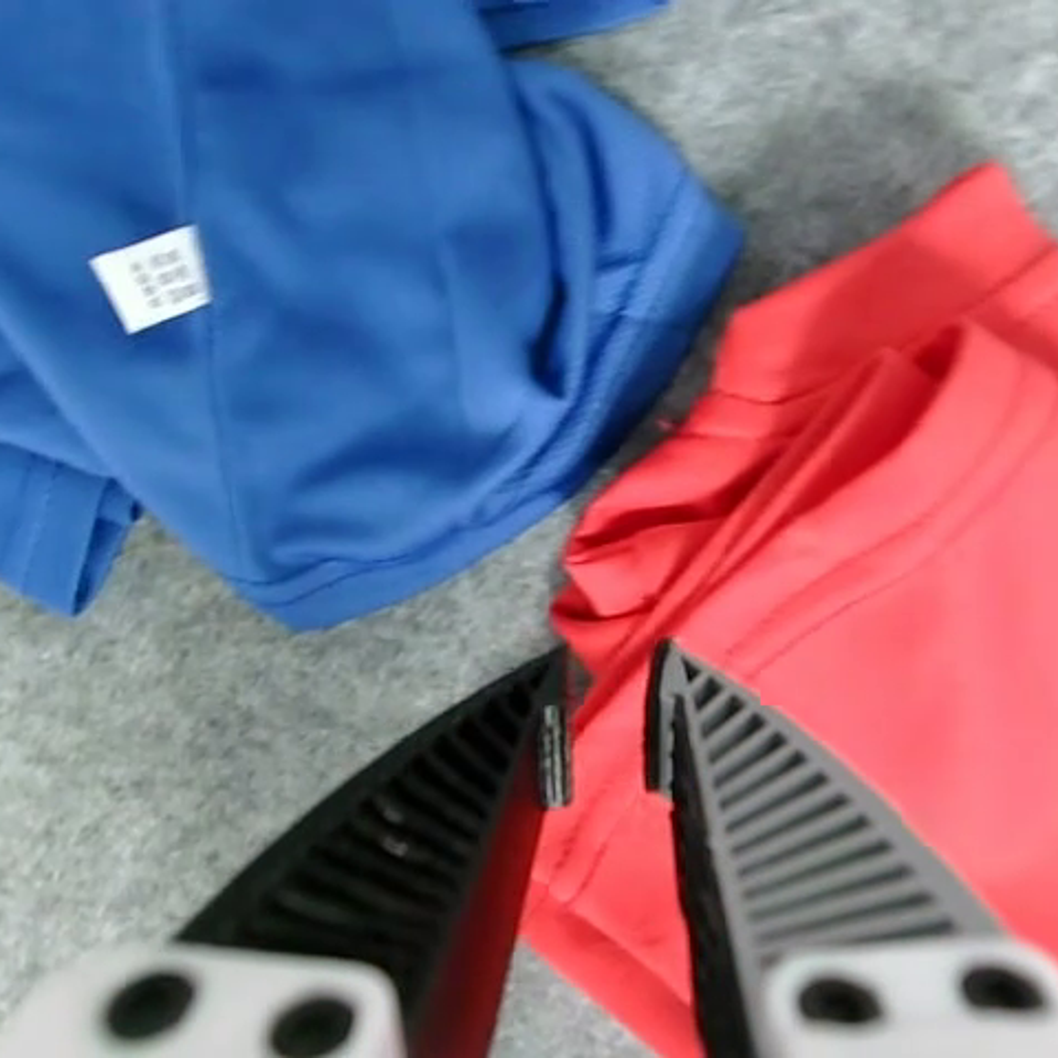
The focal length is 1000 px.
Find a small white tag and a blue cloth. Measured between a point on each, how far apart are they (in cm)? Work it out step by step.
Small white tag: at (157, 276), depth ≈ 16.5 cm
Blue cloth: at (466, 258), depth ≈ 17.2 cm
Offset in the image plane ≈ 5.0 cm
Depth offset = 17.2 − 16.5 = 0.7 cm
Total distance = √(offset in the image plane² + depth offset²) = √(5.0² + 0.7²) = 5.0 cm
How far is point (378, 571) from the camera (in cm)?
18.9
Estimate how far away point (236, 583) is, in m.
0.183
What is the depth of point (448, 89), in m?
0.170
